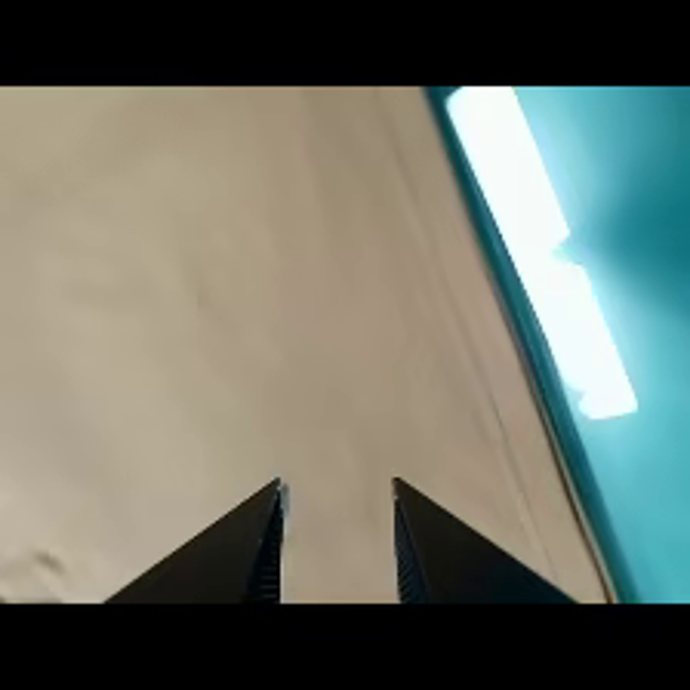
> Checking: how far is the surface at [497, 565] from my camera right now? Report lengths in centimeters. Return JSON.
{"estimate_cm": 13.9}
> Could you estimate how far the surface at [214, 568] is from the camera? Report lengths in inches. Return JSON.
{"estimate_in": 5.5}
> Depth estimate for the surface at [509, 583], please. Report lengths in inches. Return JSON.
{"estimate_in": 5.2}
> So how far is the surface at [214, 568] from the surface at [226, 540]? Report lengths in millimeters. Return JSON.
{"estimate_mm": 14}
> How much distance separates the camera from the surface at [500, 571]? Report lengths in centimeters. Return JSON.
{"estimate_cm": 13.6}
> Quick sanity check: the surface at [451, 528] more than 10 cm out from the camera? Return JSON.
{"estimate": true}
